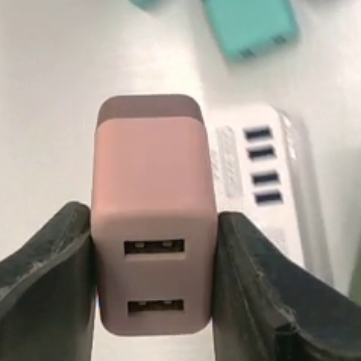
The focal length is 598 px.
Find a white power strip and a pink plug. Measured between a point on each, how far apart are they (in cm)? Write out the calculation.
White power strip: pixel (275, 173), depth ≈ 28.7 cm
Pink plug: pixel (156, 169), depth ≈ 12.9 cm
Gap in the image plane ≈ 5.5 cm
Depth gap = 28.7 − 12.9 = 15.8 cm
Distance = √(gap in the image plane² + depth gap²) = √(5.5² + 15.8²) = 16.7 cm
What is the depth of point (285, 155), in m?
0.29
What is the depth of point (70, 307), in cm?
10.4
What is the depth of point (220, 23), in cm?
30.3
